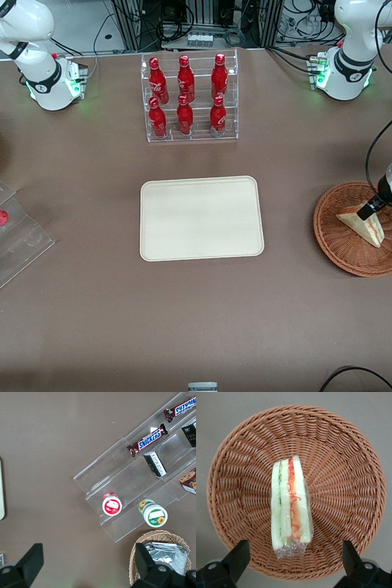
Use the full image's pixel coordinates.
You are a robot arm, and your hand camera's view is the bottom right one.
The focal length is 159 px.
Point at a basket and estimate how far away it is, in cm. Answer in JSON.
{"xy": [349, 465], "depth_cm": 29.3}
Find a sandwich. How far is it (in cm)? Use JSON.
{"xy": [290, 504], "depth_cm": 20.9}
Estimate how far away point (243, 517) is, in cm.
30.5
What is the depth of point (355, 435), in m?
0.242
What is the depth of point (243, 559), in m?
0.135
